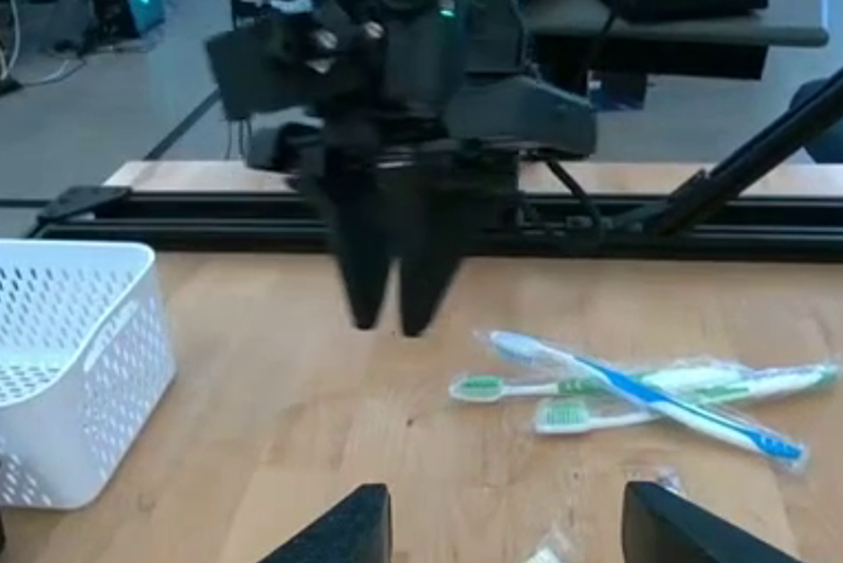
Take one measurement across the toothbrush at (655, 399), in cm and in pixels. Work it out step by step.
Real span ≈ 19.7 cm
Edge pixels: (490, 336), (805, 457)
Apparent span = √((805 - 490)² + (457 - 336)²) = 337 px
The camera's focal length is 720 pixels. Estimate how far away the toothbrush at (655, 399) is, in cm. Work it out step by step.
Depth = focal length × real span / apparent span = 720 × 19.7 / 337 = 42.1 cm
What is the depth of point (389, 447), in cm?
40.6
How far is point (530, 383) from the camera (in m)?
0.443
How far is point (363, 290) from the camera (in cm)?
34.2
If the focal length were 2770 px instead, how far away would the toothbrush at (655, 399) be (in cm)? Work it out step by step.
Depth = focal length × real span / apparent span = 2770 × 19.7 / 337 = 161.9 cm
